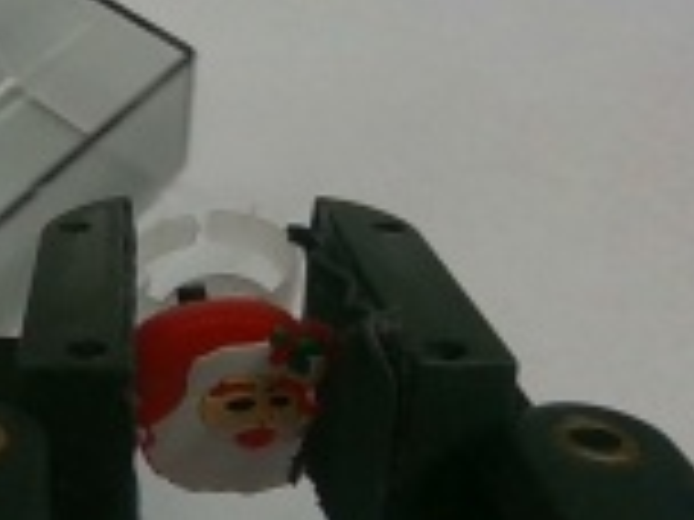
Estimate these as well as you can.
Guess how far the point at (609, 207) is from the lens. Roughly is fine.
23 cm

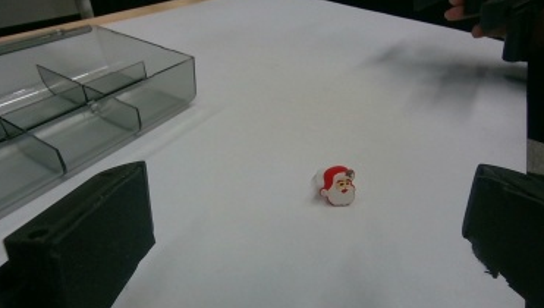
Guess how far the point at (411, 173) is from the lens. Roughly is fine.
23 cm

